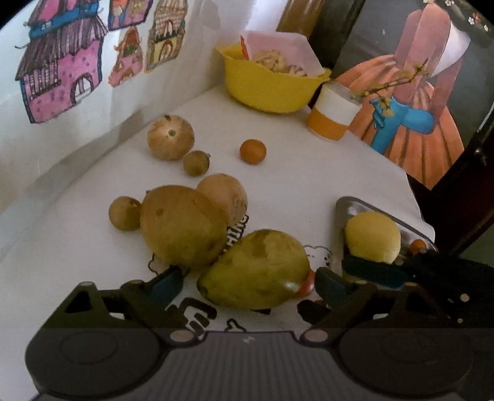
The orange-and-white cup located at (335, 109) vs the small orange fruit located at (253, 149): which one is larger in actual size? The orange-and-white cup.
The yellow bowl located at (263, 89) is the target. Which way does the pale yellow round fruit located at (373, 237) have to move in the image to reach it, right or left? Left.
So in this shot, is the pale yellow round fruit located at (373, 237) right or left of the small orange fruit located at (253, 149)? Right.
